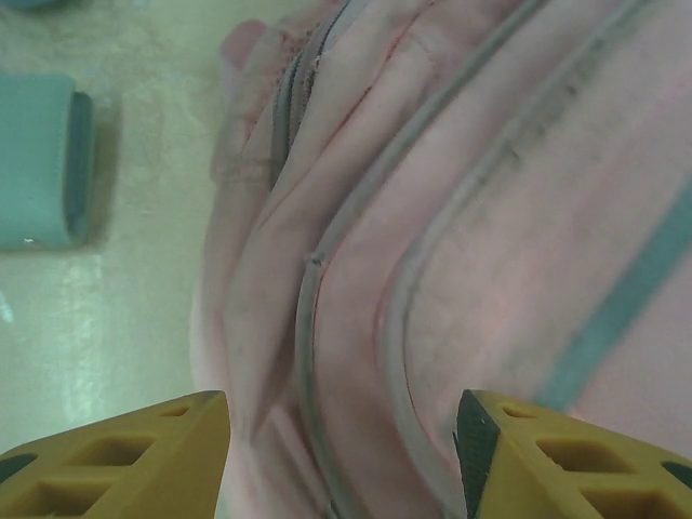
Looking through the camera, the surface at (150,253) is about 18.8 cm away.
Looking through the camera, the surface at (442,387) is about 11.7 cm away.
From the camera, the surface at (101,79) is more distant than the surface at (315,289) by 8.3 cm.
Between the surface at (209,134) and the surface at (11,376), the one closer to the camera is the surface at (11,376).
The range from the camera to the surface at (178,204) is 19.6 cm.
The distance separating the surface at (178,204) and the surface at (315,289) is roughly 10.2 cm.
